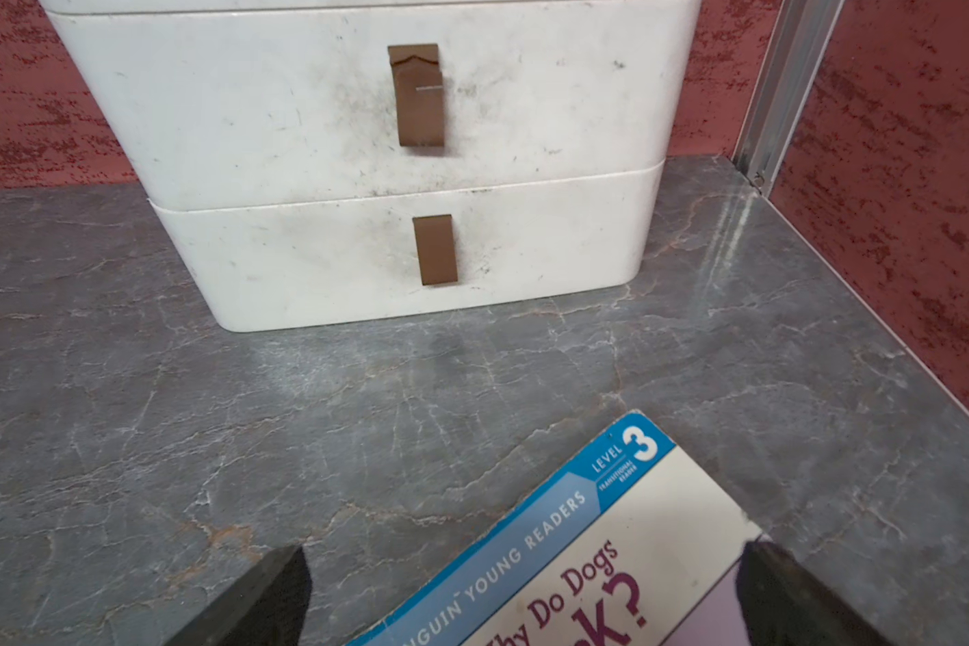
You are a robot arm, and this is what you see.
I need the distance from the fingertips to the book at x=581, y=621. Looks like 3.3 in.
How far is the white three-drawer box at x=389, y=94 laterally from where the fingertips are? 2.2 in left, more or less.
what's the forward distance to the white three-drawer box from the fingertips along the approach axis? That'd be 6.1 in.
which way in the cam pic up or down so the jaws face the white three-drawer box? Up, toward the white three-drawer box.
